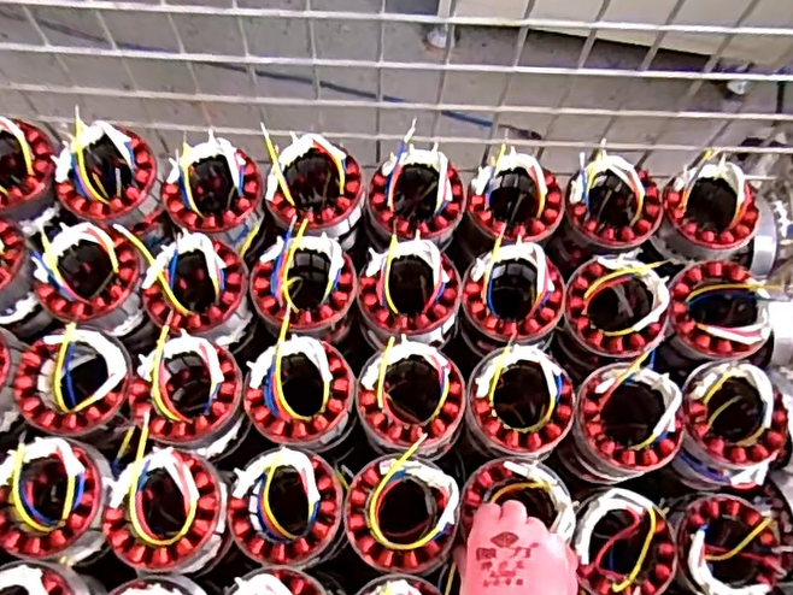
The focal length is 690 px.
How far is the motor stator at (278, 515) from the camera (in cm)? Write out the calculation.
Opposite edges: (285, 446), (285, 566)
Physical size: about 9.3 cm
Size in the image = 566 - 446 = 120 px
Depth = focal length * physical size / size in the image = 690 * 9.3 / 120 = 53.5 cm
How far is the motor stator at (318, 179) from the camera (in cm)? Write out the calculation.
Opposite edges: (261, 124), (351, 247)
Physical size: about 13.8 cm
Size in the image = sqrt((351 - 261)^2 + (247 - 124)^2) = 152 px
Depth = focal length * physical size / size in the image = 690 * 13.8 / 152 = 62.6 cm
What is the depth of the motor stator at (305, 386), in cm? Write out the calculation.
Opposite edges: (305, 335), (305, 449)
Physical size: about 9.3 cm
Size in the image = 449 - 335 = 114 px
Depth = focal length * physical size / size in the image = 690 * 9.3 / 114 = 56.3 cm
